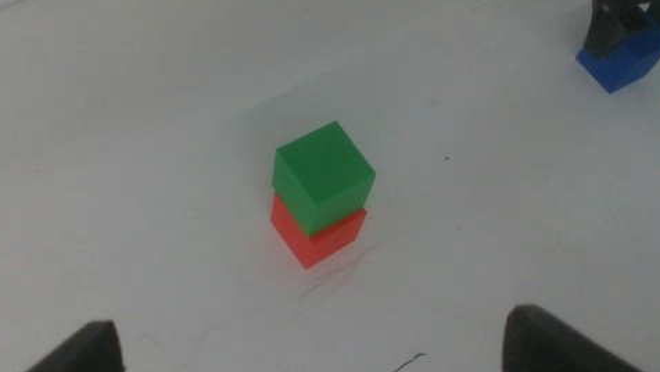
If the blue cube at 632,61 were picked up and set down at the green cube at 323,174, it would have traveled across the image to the left.
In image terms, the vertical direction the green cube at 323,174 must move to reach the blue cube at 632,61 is up.
